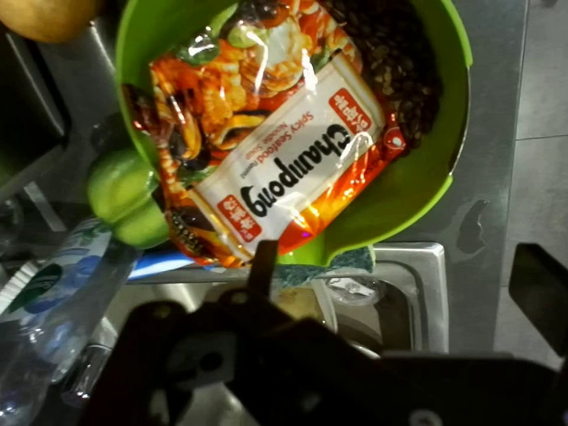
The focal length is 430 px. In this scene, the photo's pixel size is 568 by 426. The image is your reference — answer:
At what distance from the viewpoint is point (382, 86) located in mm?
258

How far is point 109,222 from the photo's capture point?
32.0 cm

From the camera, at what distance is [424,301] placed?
0.420 metres

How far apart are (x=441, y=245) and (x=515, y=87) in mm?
148

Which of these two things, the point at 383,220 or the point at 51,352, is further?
the point at 51,352

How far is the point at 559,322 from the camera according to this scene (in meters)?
0.125

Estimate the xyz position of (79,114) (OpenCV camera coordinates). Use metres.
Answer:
(-0.162, -0.079, 0.361)

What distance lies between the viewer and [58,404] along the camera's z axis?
571mm

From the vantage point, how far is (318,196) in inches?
10.17

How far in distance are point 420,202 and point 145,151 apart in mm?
165

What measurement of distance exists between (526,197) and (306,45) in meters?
1.405

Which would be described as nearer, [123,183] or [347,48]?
[347,48]

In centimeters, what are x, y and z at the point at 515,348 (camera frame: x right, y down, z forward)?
(100.0, 58.5, 180.2)

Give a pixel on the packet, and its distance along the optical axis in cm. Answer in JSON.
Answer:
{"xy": [293, 142], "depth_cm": 25.0}

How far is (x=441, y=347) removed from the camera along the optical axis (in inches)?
18.06

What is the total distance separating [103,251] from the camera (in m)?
0.371

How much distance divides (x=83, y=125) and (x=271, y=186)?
0.200 m

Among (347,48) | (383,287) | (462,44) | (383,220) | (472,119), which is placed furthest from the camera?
(383,287)

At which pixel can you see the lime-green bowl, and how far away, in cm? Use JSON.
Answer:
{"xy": [405, 205], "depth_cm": 26.6}
